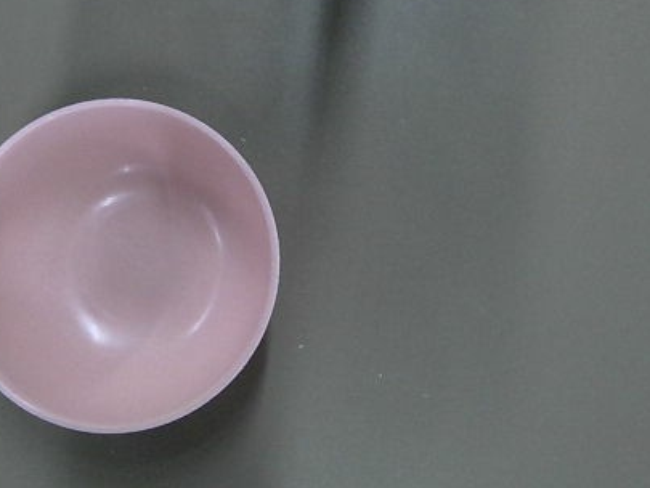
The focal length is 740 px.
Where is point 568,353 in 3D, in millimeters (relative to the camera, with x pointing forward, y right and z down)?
(361, 115, 52)

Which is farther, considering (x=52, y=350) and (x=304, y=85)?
(x=304, y=85)

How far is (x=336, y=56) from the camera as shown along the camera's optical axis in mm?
361

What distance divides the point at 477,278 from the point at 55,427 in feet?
0.699

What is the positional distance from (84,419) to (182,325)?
0.064 m

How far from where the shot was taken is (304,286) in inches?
14.08

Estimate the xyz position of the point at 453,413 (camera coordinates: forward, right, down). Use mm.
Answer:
(358, 60, 79)

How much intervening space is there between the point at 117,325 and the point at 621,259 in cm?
24.2

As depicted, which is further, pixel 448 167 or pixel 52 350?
pixel 448 167

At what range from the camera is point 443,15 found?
1.192 ft

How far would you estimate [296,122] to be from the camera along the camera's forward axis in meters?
0.359

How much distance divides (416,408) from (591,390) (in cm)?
8.3

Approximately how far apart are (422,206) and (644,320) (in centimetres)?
11.7

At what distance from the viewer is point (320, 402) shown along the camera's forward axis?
1.168ft

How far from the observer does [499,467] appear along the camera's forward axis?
14.09 inches

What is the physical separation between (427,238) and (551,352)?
0.079 m

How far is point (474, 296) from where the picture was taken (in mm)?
360

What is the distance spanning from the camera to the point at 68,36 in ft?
1.167

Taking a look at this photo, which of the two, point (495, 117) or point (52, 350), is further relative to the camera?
point (495, 117)

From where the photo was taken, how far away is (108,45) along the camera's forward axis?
357 mm

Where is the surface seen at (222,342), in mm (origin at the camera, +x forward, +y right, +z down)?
(336, -46, 44)
